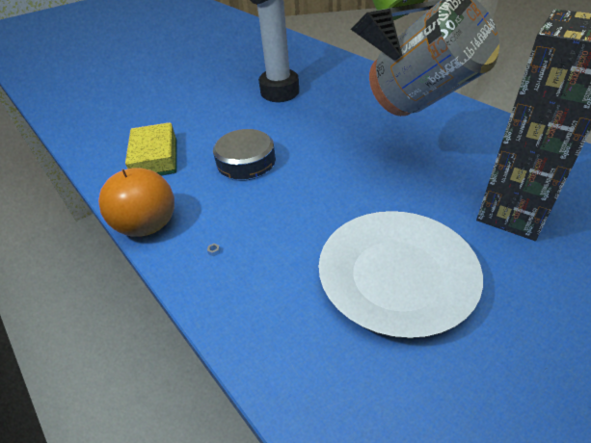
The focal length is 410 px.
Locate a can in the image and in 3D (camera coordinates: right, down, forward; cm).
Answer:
[244, 154], at (-6.9, -9.0, 55.2)

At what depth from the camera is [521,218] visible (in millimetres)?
441

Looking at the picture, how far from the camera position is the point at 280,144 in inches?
24.66

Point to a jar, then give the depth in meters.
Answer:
[437,56], 0.395 meters

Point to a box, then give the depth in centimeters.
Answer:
(553, 116), 35.9 centimeters

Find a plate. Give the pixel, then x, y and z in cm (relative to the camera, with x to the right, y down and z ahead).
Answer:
(400,273), at (11.1, 5.6, 42.6)

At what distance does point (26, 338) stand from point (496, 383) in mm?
1352

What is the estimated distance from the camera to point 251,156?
54.8cm

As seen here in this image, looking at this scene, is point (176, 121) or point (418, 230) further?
point (176, 121)

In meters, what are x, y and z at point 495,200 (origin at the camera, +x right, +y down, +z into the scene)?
(0.224, -0.023, 0.447)

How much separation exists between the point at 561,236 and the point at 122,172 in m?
0.506

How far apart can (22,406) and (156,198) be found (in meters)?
0.896

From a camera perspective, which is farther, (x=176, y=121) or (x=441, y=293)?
(x=176, y=121)

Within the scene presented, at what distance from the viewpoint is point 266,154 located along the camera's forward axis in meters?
0.555

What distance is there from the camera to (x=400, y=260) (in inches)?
17.28

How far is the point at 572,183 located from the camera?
51.4cm

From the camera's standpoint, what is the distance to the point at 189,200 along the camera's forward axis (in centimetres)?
54.5

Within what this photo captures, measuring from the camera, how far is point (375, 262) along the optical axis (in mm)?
440

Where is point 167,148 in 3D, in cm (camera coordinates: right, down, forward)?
(-18.0, -10.2, 58.3)

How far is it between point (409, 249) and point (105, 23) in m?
1.056
